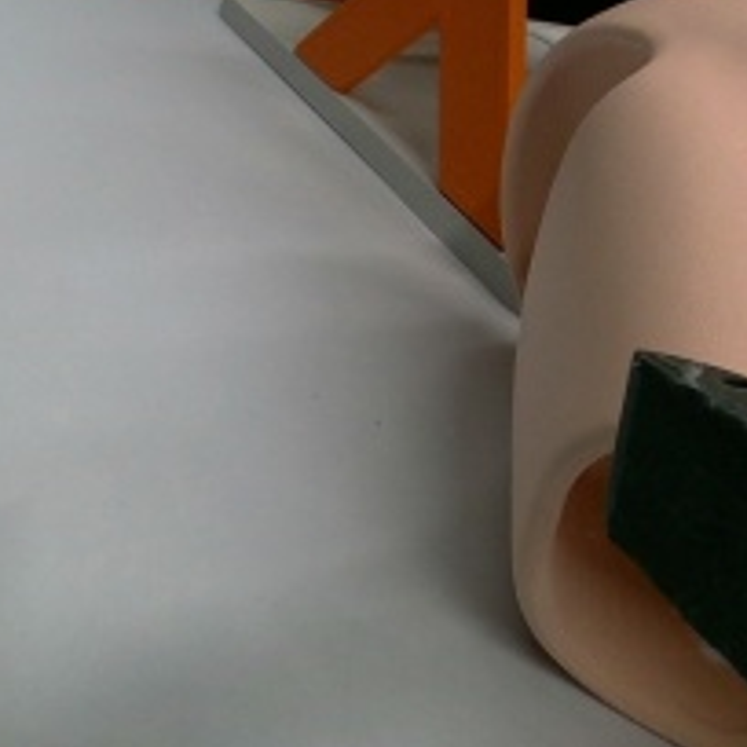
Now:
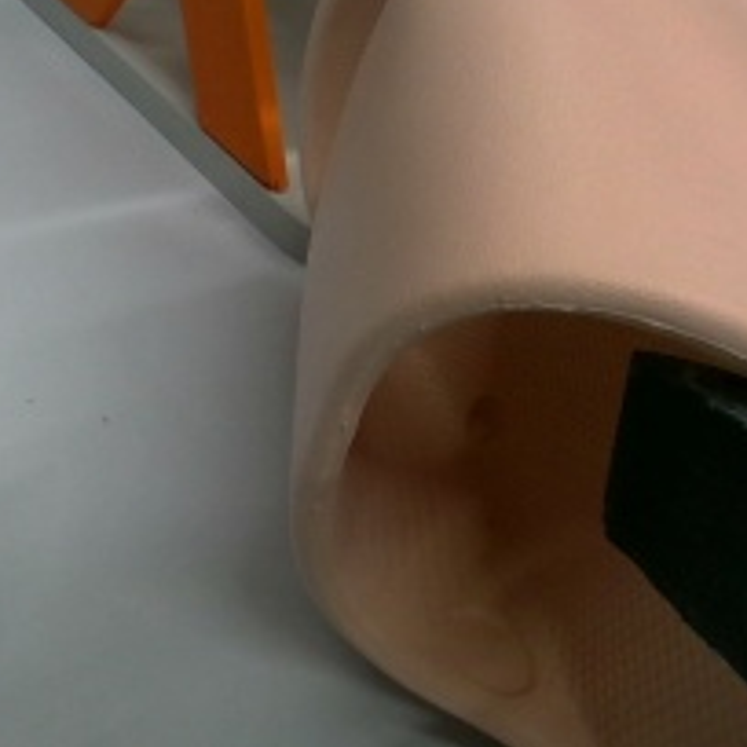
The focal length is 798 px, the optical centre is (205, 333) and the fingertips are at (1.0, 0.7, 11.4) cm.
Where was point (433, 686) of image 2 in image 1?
[659, 720]
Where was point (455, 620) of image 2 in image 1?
[684, 661]
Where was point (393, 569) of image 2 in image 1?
[618, 608]
